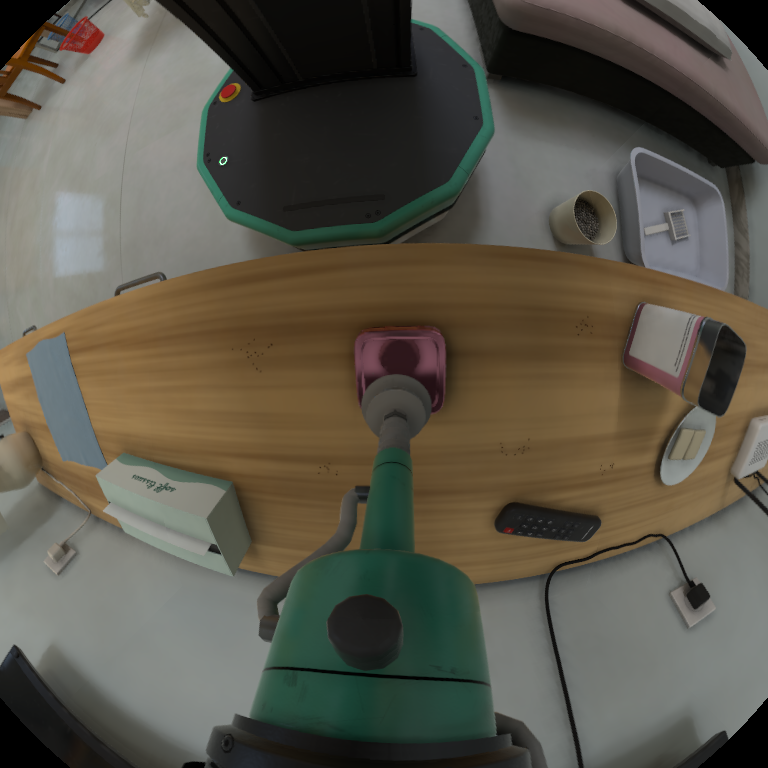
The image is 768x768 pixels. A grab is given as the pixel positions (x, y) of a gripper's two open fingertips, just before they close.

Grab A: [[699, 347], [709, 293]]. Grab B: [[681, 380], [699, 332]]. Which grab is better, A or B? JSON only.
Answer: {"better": "A", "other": "too_narrow"}

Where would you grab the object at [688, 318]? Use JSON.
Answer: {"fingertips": [[675, 403], [706, 310]]}

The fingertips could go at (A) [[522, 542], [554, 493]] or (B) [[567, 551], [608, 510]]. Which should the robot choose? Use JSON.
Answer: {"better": "A", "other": "slips"}

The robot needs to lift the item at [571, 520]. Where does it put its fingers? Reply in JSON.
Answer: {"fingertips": [[524, 541], [568, 496]]}

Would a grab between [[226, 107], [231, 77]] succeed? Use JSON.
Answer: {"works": true}

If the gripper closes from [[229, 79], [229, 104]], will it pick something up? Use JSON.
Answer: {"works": true}

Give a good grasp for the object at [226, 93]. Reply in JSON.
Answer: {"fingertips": [[215, 100], [244, 85]]}

